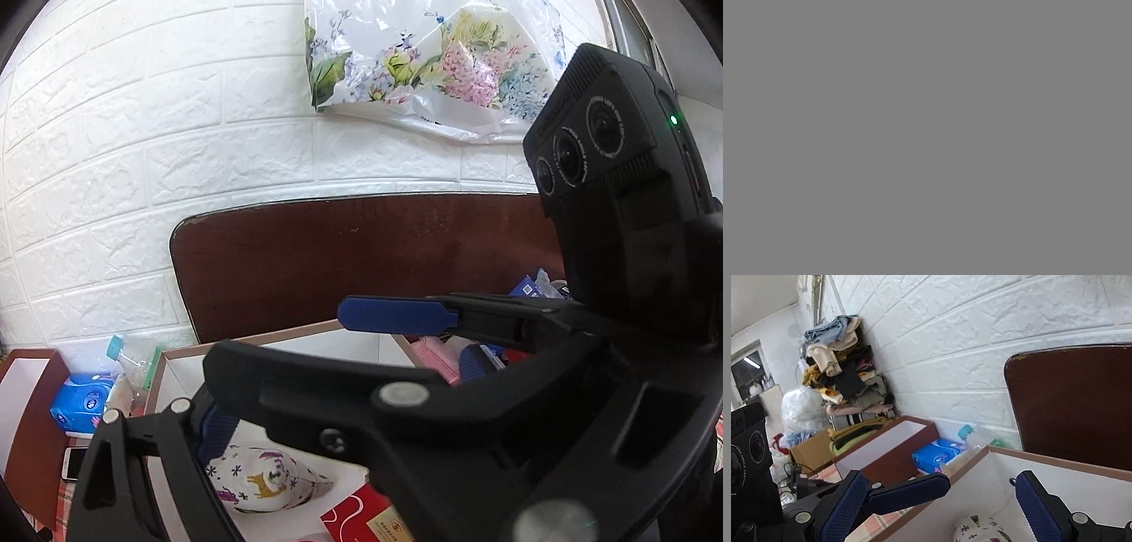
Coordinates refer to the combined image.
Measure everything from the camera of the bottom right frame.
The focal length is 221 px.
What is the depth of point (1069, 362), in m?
0.22
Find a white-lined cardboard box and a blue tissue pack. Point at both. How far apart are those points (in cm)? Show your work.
White-lined cardboard box: at (1077, 472), depth: about 22.0 cm
Blue tissue pack: at (938, 454), depth: about 51.1 cm
Difference across the image: about 17.0 cm
Depth difference = 51.1 - 22.0 = 29.1 cm
Straight-line distance = sqrt(difference across the image^2 + depth difference^2) = sqrt(17.0^2 + 29.1^2) = 33.7 cm
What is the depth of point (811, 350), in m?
0.60
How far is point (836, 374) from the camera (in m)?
0.61
